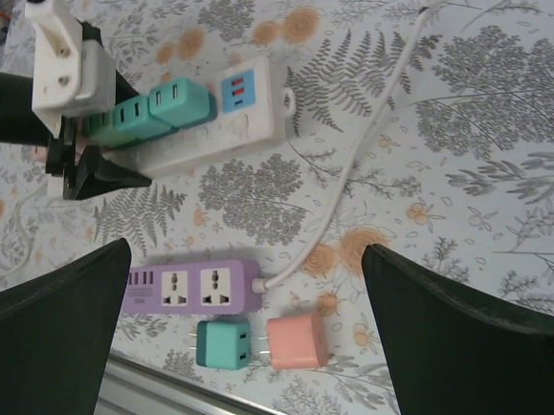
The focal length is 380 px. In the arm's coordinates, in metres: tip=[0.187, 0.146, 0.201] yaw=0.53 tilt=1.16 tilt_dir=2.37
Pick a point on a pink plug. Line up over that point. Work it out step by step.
Pink plug: at (293, 341)
Spot straight below the gripper: (369, 268)
Error right in the picture ≈ -0.057 m
Error up in the picture ≈ -0.058 m
Picture right, in the arm's axes = (cos(yaw), sin(yaw)) = (cos(0.53), sin(0.53)) = (0.863, 0.506)
Picture up, in the arm's axes = (-sin(yaw), cos(yaw)) = (-0.506, 0.863)
Move = error right × picture right + error up × picture up = -0.057 × (0.863, 0.506) + (-0.058) × (-0.506, 0.863) = (-0.020, -0.079) m
Goal = tip + move = (0.187, 0.146) + (-0.020, -0.079) = (0.167, 0.067) m
Length of the move = √((-0.020)² + (-0.079)²) = 0.081 m
Lined up to begin with (within 0.02 m)? 0.081 ≥ 0.02, so no
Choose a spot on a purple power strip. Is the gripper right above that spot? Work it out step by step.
Purple power strip: at (195, 287)
Spot straight below the gripper: (369, 268)
Error right in the picture ≈ -0.156 m
Error up in the picture ≈ -0.017 m
Picture right, in the arm's axes = (cos(yaw), sin(yaw)) = (cos(0.53), sin(0.53)) = (0.863, 0.506)
Picture up, in the arm's axes = (-sin(yaw), cos(yaw)) = (-0.506, 0.863)
Move = error right × picture right + error up × picture up = -0.156 × (0.863, 0.506) + (-0.017) × (-0.506, 0.863) = (-0.126, -0.094) m
Goal = tip + move = (0.187, 0.146) + (-0.126, -0.094) = (0.061, 0.052) m
Length of the move = √((-0.126)² + (-0.094)²) = 0.157 m
Lined up (within 0.02 m)? 0.157 ≥ 0.02, so no
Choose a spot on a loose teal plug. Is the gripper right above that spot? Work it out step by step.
Loose teal plug: at (224, 344)
Spot straight below the gripper: (369, 268)
Error right in the picture ≈ -0.125 m
Error up in the picture ≈ -0.067 m
Picture right, in the arm's axes = (cos(yaw), sin(yaw)) = (cos(0.53), sin(0.53)) = (0.863, 0.506)
Picture up, in the arm's axes = (-sin(yaw), cos(yaw)) = (-0.506, 0.863)
Move = error right × picture right + error up × picture up = -0.125 × (0.863, 0.506) + (-0.067) × (-0.506, 0.863) = (-0.074, -0.121) m
Goal = tip + move = (0.187, 0.146) + (-0.074, -0.121) = (0.113, 0.025) m
Length of the move = √((-0.074)² + (-0.121)²) = 0.142 m
Lined up (within 0.02 m)? 0.142 ≥ 0.02, so no
